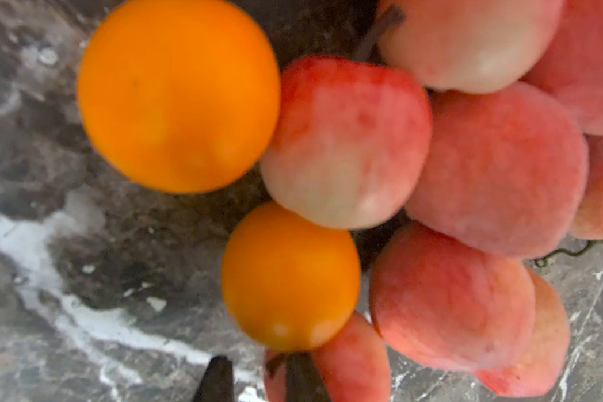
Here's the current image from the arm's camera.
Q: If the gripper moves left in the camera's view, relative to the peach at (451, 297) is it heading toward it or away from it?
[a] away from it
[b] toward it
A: [a] away from it
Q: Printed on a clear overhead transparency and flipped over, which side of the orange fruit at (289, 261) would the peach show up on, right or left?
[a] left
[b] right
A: [a] left
